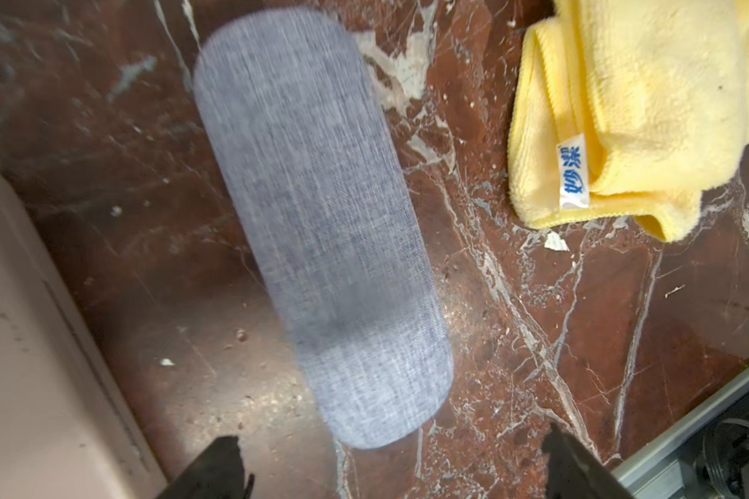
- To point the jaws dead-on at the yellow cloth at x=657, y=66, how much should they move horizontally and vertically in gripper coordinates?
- It's 0.109 metres to the right and 0.075 metres up in the gripper's frame.
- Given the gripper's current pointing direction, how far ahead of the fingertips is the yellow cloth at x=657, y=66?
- Roughly 0.111 metres ahead of the tips.
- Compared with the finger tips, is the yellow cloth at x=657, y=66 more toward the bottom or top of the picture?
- The yellow cloth at x=657, y=66 is nearer the top of the picture than the finger tips.
